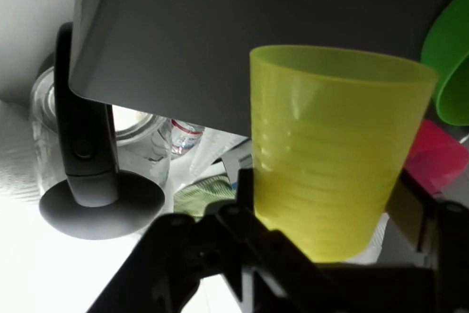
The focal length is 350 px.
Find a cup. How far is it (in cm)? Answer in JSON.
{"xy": [331, 155], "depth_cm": 11.9}
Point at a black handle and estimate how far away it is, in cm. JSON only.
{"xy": [87, 130], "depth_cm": 28.0}
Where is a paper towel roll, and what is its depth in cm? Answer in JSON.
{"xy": [0, 145], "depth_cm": 37.7}
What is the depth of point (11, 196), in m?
0.398
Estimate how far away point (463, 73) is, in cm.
28.9
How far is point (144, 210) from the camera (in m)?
0.354
